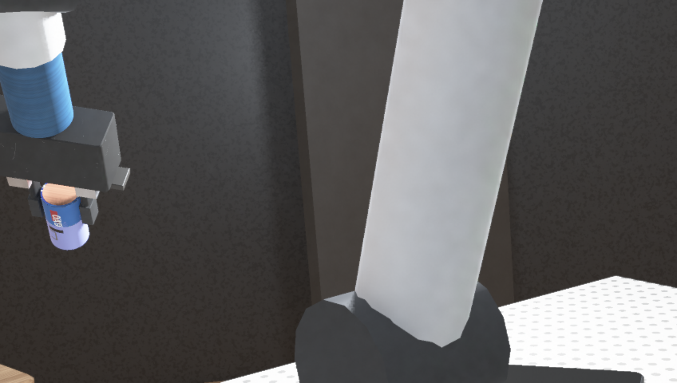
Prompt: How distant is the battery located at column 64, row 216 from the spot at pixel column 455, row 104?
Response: 48 cm.

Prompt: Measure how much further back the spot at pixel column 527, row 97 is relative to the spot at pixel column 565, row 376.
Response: 205 cm.

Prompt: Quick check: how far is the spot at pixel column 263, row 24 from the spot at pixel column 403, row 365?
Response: 248 cm.

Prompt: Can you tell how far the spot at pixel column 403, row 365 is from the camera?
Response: 37 cm.

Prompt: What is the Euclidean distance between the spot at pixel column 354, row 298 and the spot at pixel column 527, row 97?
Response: 254 cm.

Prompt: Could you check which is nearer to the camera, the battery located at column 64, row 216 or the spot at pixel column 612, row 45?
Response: The battery located at column 64, row 216.

